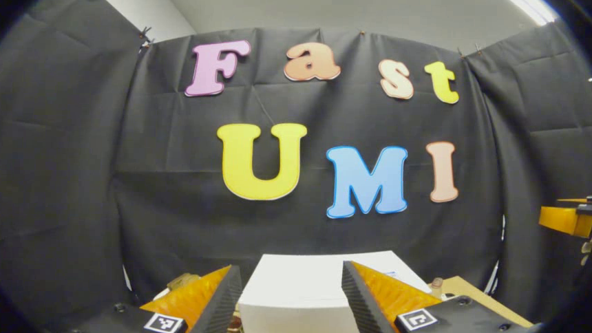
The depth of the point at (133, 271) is 677 mm.
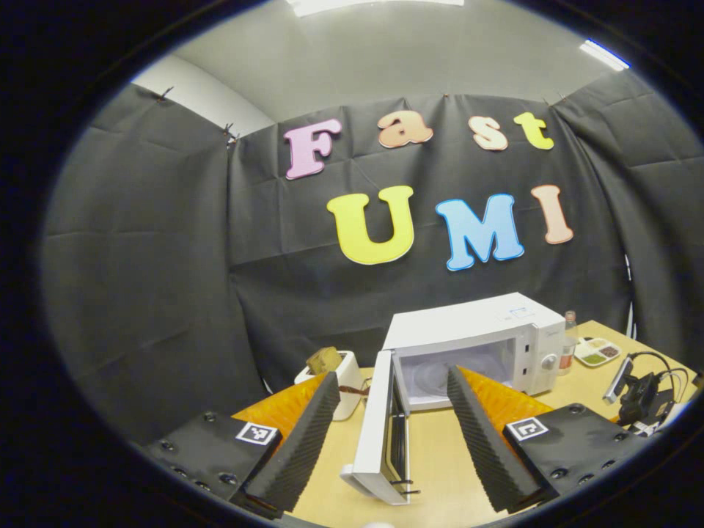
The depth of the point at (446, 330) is 501 mm.
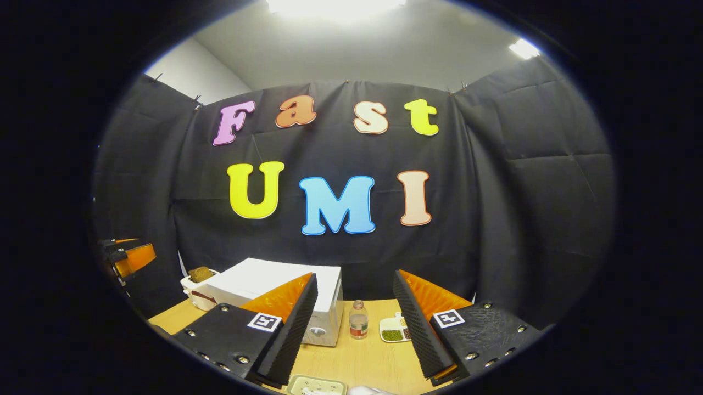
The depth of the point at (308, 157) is 833 mm.
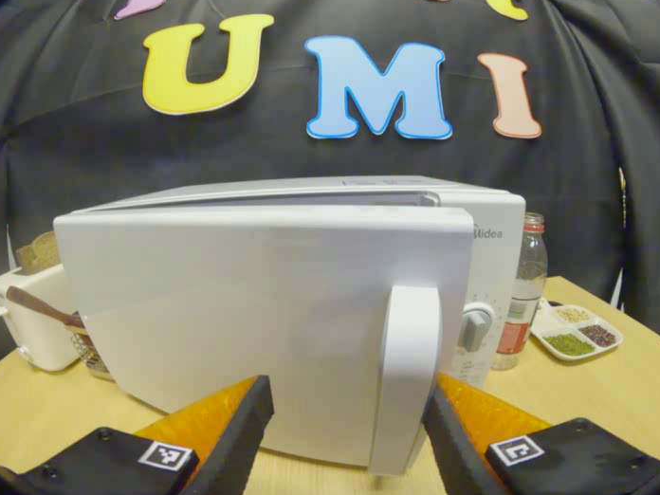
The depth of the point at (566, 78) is 613 mm.
